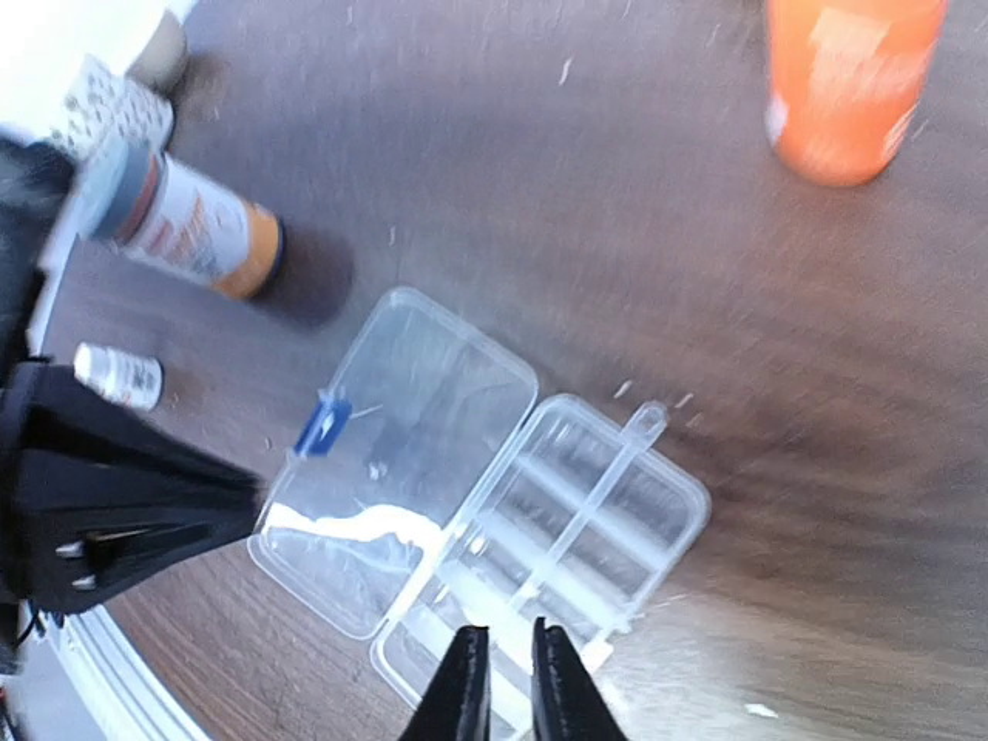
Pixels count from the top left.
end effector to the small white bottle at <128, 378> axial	18.9 centimetres.
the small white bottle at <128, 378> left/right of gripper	Left.
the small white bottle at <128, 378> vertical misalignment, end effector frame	Down 3.2 centimetres.
